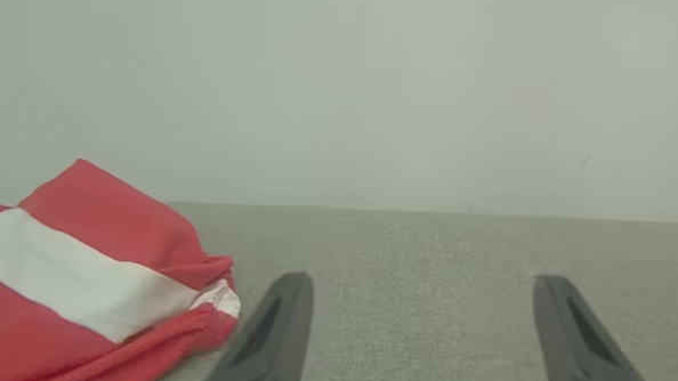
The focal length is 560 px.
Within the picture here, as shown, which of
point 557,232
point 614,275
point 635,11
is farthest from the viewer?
point 635,11

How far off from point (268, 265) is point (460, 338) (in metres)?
0.144

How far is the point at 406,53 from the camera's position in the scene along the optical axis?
2.020ft

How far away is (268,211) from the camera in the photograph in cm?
47.8

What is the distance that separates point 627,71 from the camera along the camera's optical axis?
1.986ft

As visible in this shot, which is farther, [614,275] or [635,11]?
[635,11]

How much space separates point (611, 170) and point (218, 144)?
0.462 m

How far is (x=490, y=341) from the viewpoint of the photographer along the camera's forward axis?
29.2 cm

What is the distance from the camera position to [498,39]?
0.605m

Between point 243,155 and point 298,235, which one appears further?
point 243,155

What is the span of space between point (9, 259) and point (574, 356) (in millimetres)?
300

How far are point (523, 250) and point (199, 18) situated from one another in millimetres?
417

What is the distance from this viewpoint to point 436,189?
66.2 centimetres

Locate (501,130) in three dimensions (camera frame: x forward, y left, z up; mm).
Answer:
(635, -188, 69)

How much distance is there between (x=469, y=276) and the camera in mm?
361

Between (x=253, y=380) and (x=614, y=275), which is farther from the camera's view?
(x=614, y=275)

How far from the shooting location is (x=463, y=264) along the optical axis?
376mm

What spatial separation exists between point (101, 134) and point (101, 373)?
456 mm

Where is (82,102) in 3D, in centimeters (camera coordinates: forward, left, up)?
(65.7, 27.7, 9.4)

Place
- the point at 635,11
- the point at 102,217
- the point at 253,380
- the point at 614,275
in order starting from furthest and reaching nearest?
the point at 635,11, the point at 614,275, the point at 102,217, the point at 253,380

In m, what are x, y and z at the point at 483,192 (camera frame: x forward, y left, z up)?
(0.660, -0.176, -0.002)

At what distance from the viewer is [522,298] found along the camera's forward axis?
0.335 metres

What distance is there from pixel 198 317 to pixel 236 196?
40.3 centimetres
